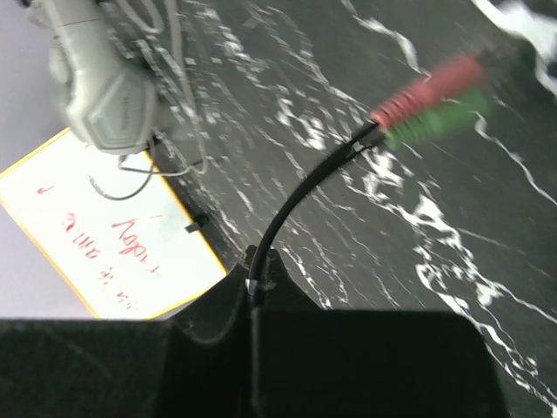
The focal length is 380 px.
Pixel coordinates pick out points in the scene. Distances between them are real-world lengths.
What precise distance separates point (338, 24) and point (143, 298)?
2.075 feet

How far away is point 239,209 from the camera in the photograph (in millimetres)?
455

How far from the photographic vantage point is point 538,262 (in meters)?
0.157

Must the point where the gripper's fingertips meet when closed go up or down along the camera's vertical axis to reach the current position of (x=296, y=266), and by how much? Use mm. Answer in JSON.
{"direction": "down", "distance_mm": 44}

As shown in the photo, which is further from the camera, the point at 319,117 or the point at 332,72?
the point at 319,117

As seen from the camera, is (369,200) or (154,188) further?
(154,188)

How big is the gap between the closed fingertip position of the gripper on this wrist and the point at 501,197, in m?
0.101

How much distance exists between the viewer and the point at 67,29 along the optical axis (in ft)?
1.129

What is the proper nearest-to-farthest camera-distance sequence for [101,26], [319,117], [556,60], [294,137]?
1. [556,60]
2. [319,117]
3. [294,137]
4. [101,26]

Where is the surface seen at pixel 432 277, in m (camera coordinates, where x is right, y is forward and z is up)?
(0.092, 0.223, -0.041)

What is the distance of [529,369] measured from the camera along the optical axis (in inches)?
7.95

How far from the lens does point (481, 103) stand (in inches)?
5.36

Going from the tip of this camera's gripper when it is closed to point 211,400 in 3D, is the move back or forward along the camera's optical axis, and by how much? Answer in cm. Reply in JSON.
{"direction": "back", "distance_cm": 9.5}

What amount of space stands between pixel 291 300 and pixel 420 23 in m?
0.112

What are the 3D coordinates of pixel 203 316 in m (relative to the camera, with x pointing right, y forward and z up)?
(-0.016, 0.080, -0.023)

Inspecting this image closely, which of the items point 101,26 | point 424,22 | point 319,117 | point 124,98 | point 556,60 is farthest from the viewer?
point 124,98

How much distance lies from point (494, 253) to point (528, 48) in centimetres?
9.5

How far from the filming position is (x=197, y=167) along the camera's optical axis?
1.612 ft

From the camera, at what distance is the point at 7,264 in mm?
717

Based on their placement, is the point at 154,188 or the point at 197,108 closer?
the point at 197,108

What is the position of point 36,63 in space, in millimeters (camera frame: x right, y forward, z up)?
(-370, 573, 222)

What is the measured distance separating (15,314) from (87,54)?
1.880 feet

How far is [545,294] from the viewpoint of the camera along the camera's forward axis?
164 mm

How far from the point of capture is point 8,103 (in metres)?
0.600

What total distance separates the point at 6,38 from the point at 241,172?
410 mm

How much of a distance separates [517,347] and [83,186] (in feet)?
2.062

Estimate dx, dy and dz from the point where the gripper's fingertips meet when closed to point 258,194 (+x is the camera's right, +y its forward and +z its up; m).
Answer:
(-0.013, 0.226, 0.033)
